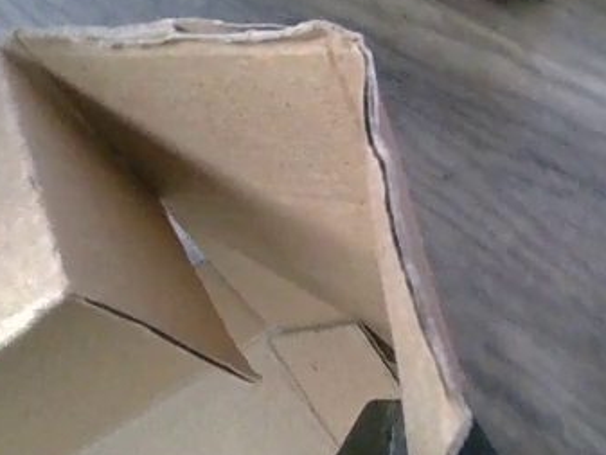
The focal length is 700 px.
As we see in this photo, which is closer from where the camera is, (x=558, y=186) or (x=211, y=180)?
(x=211, y=180)

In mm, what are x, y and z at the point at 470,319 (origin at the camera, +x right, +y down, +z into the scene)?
(48, 27, 200)

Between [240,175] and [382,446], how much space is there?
5.2 centimetres

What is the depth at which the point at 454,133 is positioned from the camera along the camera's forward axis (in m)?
0.231

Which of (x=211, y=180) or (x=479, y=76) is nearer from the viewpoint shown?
(x=211, y=180)

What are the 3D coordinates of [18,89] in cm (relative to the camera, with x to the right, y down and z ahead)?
(-3.9, -1.9, 10.2)

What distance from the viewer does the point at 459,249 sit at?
0.212 m

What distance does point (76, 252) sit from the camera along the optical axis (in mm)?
89

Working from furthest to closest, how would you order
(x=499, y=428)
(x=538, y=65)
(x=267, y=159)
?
(x=538, y=65)
(x=499, y=428)
(x=267, y=159)

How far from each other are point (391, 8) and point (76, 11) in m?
0.146

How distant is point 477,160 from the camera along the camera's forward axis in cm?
22.3

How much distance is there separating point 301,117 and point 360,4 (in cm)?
19.0

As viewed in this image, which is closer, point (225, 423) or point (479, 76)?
point (225, 423)

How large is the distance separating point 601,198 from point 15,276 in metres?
0.172

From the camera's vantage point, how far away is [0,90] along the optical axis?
0.099m

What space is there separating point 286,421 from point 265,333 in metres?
0.019

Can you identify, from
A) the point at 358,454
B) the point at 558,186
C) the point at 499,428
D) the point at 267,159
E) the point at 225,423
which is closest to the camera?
the point at 358,454

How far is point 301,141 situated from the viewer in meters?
0.102

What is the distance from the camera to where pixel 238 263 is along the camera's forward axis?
138 millimetres

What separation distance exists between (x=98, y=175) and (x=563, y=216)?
145 mm

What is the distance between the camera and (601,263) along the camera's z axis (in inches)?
7.67

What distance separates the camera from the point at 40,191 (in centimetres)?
9.0

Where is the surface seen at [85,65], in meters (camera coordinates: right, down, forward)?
(-0.031, -0.023, 0.105)
